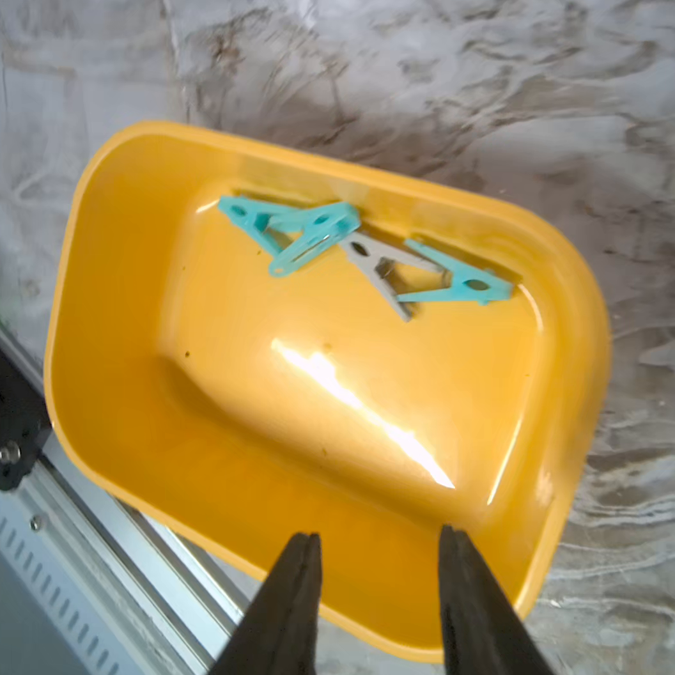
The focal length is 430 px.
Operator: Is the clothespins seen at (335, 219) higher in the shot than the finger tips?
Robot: Yes.
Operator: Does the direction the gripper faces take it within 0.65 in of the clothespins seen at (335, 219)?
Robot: No.
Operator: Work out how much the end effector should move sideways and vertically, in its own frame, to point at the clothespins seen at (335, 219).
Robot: 1.0 in to the left, 1.2 in up.
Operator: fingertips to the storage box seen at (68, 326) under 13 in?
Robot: Yes.
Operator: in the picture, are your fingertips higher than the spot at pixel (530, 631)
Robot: Yes.
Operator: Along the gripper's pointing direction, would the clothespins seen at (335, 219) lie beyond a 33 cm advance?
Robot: No.
